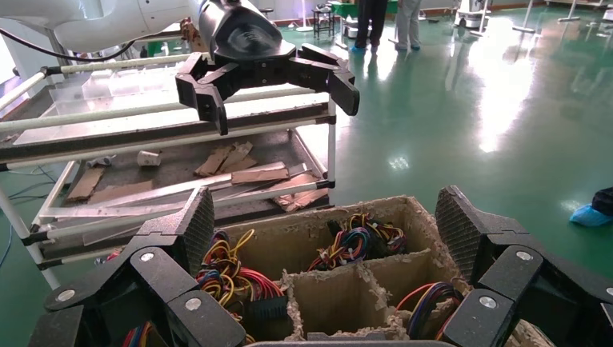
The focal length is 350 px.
depth at the metal rack near [158, 142]	1.08 m
